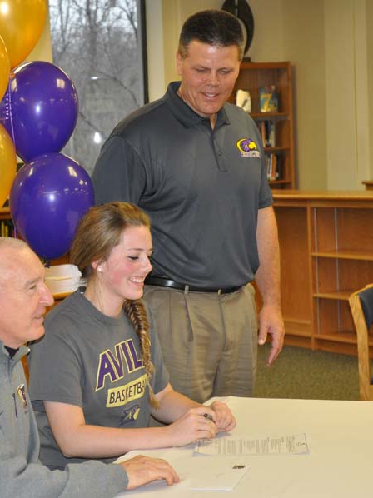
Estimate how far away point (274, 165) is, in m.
10.75
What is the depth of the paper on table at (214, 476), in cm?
200.8
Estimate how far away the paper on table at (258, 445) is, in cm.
222.7
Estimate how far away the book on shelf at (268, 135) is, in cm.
1076.6
